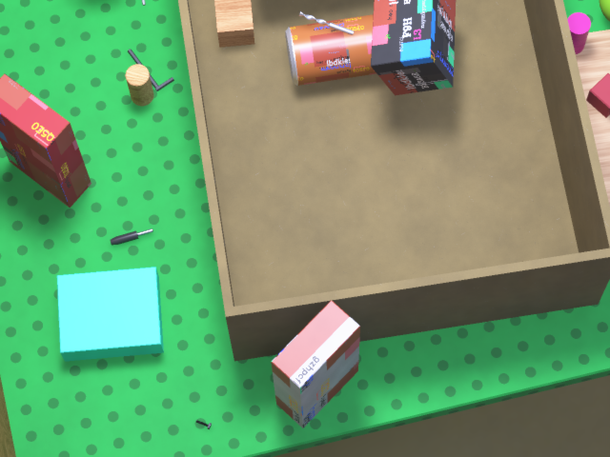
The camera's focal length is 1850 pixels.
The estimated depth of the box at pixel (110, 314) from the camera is 6.5 ft.
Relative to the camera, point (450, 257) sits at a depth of 6.7 ft.
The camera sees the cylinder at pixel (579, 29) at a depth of 6.8 ft.
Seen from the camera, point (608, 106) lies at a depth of 6.7 ft.
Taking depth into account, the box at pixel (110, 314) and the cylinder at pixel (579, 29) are 2.0 ft apart.
